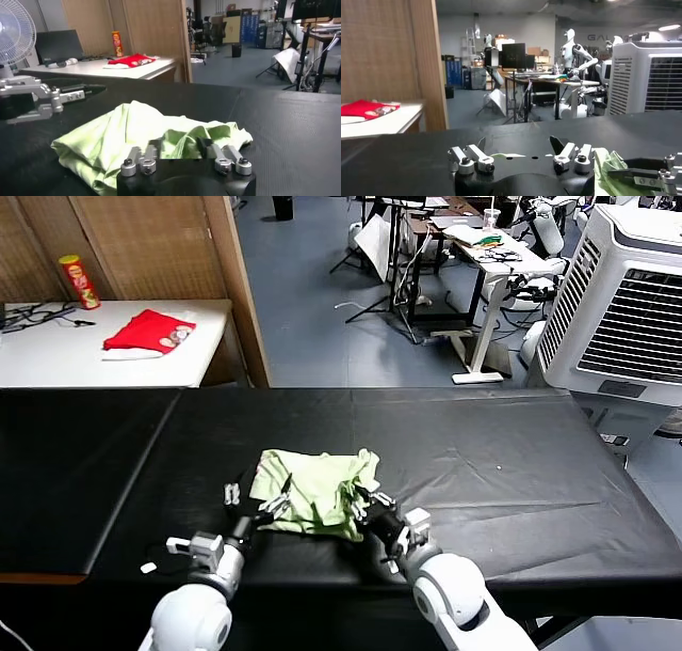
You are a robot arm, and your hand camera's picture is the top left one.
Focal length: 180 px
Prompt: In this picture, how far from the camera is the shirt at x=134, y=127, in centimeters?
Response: 27.4 cm or so.

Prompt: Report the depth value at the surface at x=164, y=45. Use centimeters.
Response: Maybe 154.3 cm.

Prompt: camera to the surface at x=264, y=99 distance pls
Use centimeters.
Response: It's about 46.2 cm away.

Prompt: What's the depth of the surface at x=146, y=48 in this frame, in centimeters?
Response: Somewhere near 159.2 cm.

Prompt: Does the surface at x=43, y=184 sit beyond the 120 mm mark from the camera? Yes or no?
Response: yes

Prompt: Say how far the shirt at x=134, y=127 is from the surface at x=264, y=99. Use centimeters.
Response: Roughly 36.2 cm.

